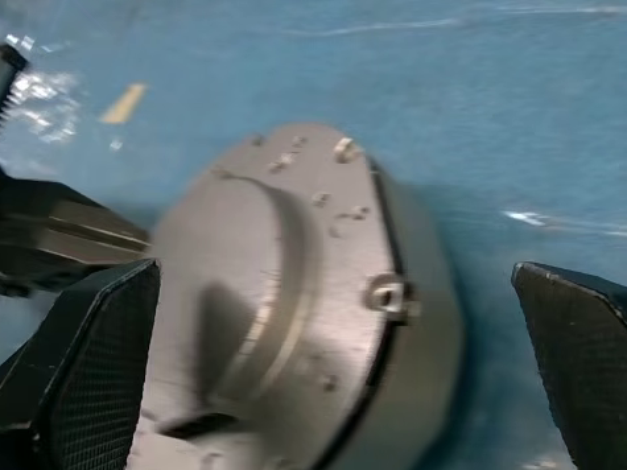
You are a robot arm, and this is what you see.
Say the depth of the housing at pixel (295, 333).
That's 10.1 cm.
What's the camera depth reading for point (272, 136)?
The camera is 13.6 cm from point (272, 136).
What is the Euclidean distance between point (446, 227) and point (626, 135)?
Straight line: 4.7 cm.
What is the true 3D distance from the housing at pixel (295, 333) to point (272, 136)?
I get 5.7 cm.
